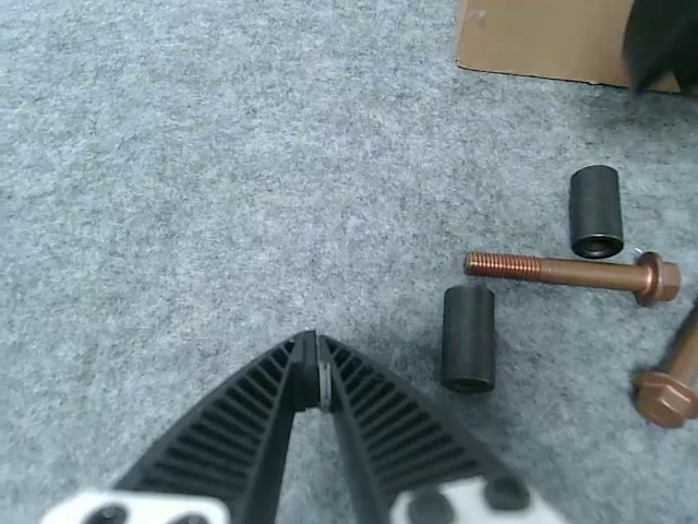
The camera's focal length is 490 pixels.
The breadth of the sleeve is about 1.5 cm.
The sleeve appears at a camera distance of 13.8 cm.
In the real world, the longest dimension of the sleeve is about 3.0 cm.
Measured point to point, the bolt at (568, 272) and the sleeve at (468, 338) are 3.9 cm apart.
